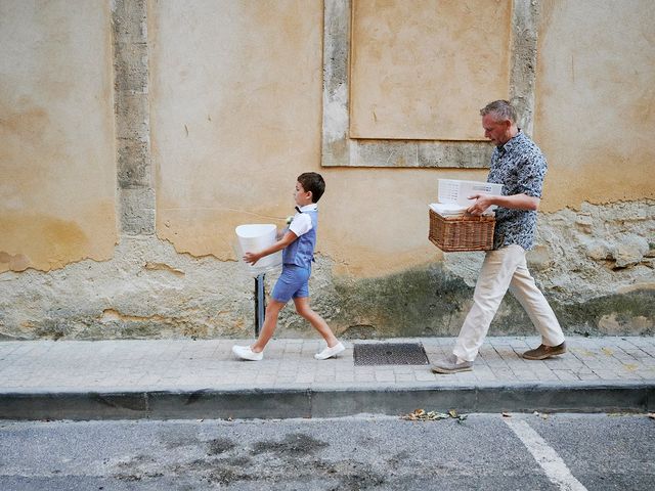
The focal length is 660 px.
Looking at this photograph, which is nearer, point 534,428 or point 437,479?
point 437,479

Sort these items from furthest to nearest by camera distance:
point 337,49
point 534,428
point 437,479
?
point 337,49 > point 534,428 > point 437,479

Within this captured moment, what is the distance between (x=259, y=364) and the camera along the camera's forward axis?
17.3 feet

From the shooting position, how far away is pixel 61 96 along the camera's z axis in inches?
227

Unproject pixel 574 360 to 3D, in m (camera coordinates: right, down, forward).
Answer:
(1.97, 0.92, 5.24)

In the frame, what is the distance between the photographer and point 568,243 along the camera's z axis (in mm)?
5938

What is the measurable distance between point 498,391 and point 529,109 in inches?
101

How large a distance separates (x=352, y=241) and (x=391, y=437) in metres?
2.10

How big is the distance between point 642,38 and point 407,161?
2292 millimetres

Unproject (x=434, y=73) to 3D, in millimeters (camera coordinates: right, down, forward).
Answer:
(938, -1513, 5762)

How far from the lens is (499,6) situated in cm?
570

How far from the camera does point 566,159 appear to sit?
19.2 feet

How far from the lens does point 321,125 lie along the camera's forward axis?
5.80 metres

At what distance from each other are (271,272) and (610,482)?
3.31 m

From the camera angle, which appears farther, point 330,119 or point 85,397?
point 330,119

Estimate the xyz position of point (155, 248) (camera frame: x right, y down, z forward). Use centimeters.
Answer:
(-156, 2, 595)

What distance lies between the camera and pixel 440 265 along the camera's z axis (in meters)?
5.96

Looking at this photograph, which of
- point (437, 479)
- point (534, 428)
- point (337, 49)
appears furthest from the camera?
point (337, 49)

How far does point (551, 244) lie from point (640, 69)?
171 cm

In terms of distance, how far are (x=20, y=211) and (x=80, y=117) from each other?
100 cm

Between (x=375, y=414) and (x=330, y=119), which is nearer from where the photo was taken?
(x=375, y=414)

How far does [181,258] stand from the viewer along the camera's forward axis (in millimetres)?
5969

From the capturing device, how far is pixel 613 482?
11.7 feet
